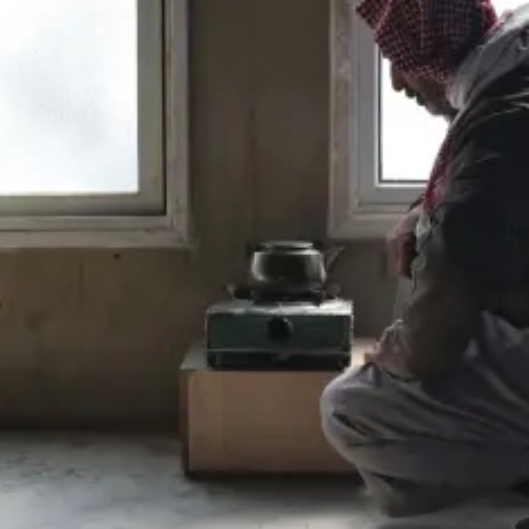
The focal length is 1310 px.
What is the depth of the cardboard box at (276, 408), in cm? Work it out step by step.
Edge pixels: (182, 468), (352, 468)
Real size: about 34.8 cm
Apparent size = 352 - 182 = 170 px
Depth = focal length * real size / apparent size = 1310 * 34.8 / 170 = 268.2 cm
